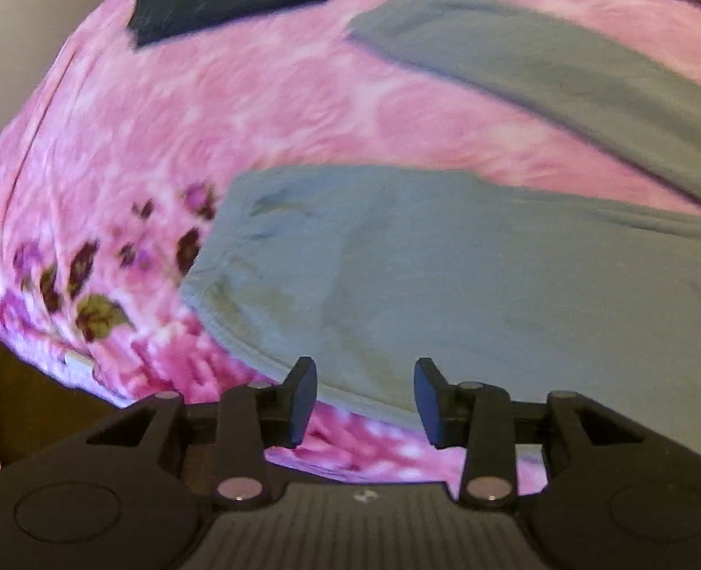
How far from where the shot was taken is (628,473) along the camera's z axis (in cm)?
5.7

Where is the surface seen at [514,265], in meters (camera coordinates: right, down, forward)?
(0.136, -0.016, 0.334)

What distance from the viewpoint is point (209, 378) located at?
33.3cm

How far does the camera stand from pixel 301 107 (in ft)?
1.456

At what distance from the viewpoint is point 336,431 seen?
318mm

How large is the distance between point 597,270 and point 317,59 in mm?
400

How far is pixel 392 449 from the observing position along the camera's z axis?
1.006 ft

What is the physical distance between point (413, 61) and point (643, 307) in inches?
14.53

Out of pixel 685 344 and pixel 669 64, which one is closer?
pixel 685 344

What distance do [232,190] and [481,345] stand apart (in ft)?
0.884

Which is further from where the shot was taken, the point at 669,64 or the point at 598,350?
the point at 669,64

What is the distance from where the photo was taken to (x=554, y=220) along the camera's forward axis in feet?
1.138

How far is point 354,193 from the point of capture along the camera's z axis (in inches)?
15.07

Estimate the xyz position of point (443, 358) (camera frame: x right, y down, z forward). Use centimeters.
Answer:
(7.0, 5.6, 31.5)

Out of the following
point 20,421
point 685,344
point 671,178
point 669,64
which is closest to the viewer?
point 685,344

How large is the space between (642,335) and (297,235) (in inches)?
12.15

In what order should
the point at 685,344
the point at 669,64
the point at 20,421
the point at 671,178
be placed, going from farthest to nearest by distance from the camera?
the point at 20,421
the point at 669,64
the point at 671,178
the point at 685,344

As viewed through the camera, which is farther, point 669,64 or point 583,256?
point 669,64

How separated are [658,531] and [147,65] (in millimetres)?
684

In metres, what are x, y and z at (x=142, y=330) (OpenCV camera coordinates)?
(-0.185, 0.042, 0.347)

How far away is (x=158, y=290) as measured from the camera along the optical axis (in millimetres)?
362

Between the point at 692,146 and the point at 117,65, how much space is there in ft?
2.655

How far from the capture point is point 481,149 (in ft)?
1.286
